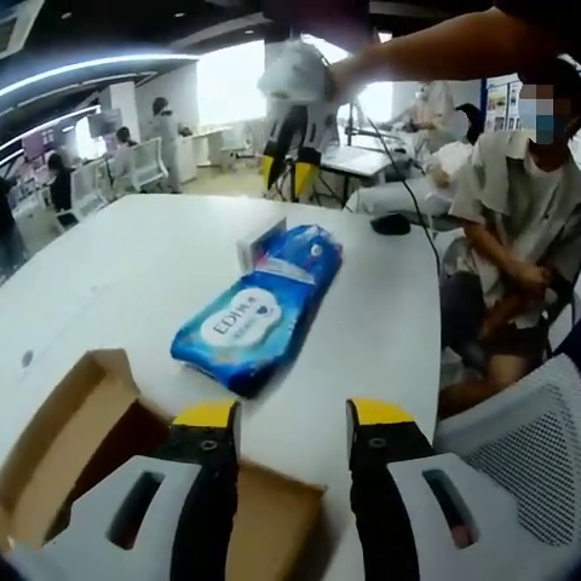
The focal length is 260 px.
How far should the jaws open to grab the wipes pack @ (247, 321), in centimeters? Roughly is fine. Spell it out.

twelve centimetres

How far into the scene is the flowered pack @ (304, 249), counting from the camera, in centimeters? Roughly is fine. Spell it out.

thirty-eight centimetres

Say which is nearer to the lens: the wipes pack @ (247, 321) or the small white carton.

the wipes pack

